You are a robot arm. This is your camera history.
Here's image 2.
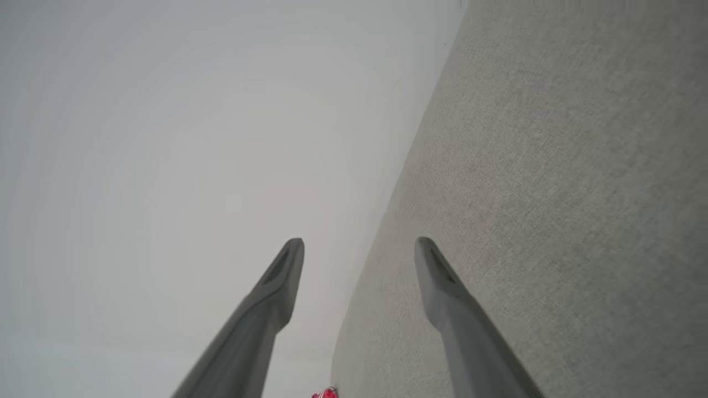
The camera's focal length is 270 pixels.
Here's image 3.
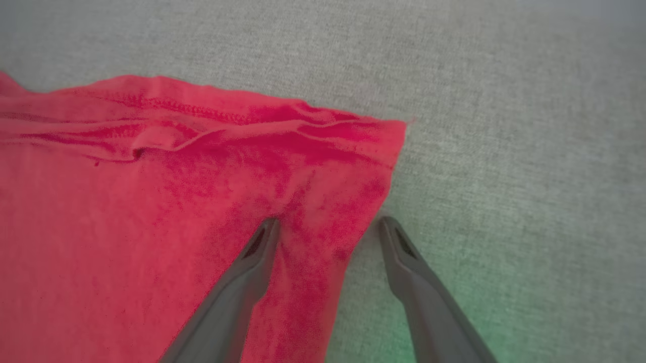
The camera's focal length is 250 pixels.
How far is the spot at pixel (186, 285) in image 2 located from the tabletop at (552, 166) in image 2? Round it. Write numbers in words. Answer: Eighty-seven centimetres
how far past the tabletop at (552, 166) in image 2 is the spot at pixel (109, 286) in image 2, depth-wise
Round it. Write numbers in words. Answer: Fifty-nine centimetres
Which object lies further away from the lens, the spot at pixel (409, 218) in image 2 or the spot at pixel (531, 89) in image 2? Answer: The spot at pixel (409, 218) in image 2
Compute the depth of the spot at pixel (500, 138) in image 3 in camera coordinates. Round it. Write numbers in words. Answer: Thirteen centimetres
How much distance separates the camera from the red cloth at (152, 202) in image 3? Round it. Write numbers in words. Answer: Thirteen centimetres
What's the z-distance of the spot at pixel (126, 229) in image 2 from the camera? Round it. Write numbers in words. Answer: Sixty-six centimetres
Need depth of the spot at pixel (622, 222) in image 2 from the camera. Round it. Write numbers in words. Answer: Twelve centimetres
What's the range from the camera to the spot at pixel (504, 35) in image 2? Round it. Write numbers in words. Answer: Twenty-three centimetres
